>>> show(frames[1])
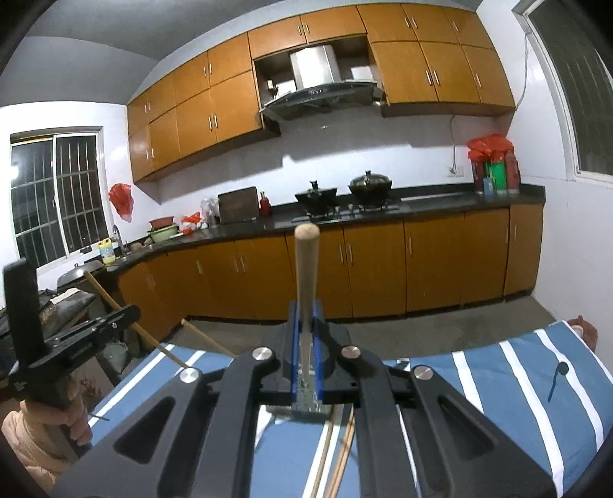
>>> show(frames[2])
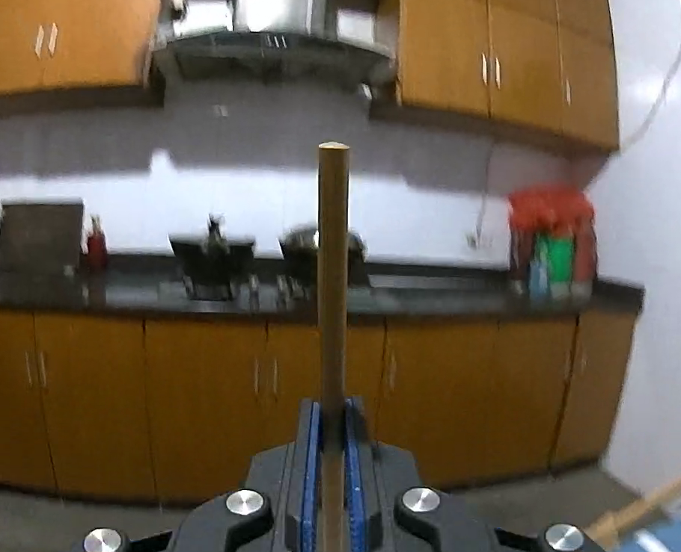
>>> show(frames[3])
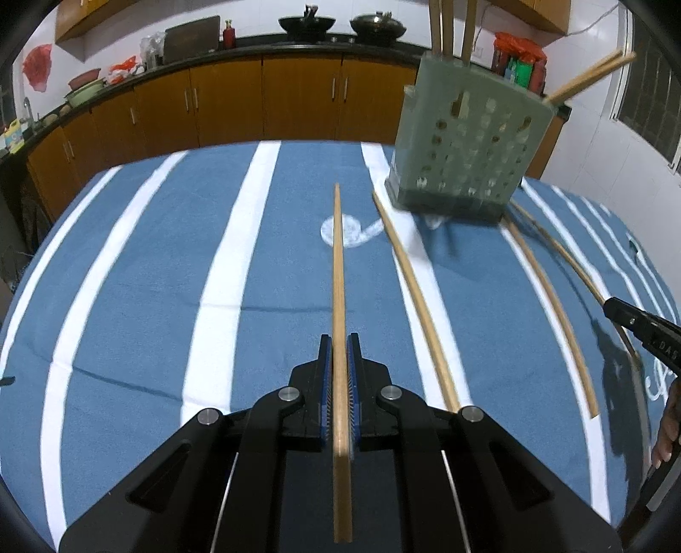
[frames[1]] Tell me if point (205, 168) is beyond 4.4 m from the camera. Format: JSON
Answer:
{"estimate": false}
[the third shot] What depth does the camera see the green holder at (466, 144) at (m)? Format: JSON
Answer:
{"estimate_m": 0.18}
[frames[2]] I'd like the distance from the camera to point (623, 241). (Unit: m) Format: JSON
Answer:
{"estimate_m": 1.83}
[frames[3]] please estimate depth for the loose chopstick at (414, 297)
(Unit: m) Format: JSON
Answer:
{"estimate_m": 0.17}
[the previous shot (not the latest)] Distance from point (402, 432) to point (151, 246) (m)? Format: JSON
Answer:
{"estimate_m": 1.23}
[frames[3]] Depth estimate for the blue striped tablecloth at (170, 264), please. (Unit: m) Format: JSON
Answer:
{"estimate_m": 0.17}
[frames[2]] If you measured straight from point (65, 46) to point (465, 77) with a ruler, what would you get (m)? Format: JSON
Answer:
{"estimate_m": 1.50}
